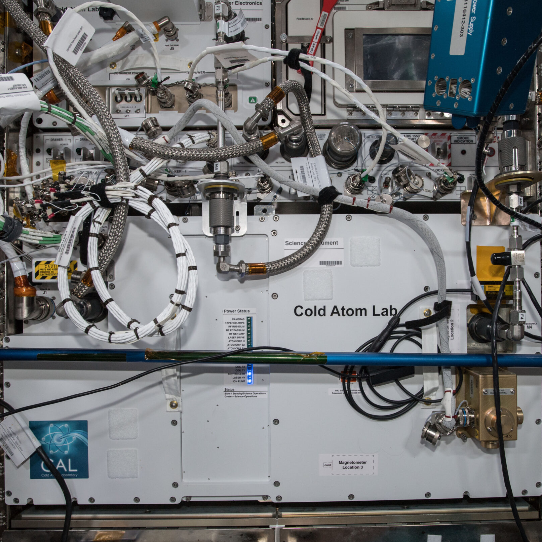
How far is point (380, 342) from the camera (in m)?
0.790
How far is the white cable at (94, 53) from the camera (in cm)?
74.5
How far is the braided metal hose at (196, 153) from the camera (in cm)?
77.2
